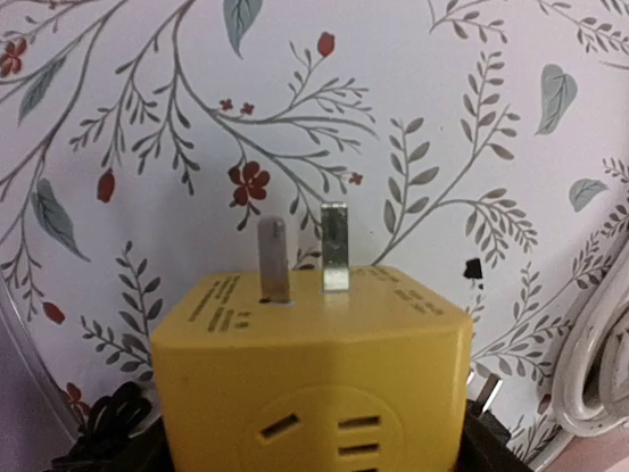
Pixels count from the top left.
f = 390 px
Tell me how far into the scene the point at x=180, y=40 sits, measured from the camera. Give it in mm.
Approximately 110 mm.
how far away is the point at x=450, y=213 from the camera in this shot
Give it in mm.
I'd say 123 mm.
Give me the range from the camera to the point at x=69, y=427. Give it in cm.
About 12.0 cm from the camera.
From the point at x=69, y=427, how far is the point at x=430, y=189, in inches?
6.4 in
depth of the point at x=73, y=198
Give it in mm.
Looks like 112 mm.
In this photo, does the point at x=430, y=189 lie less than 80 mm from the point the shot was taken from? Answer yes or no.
no
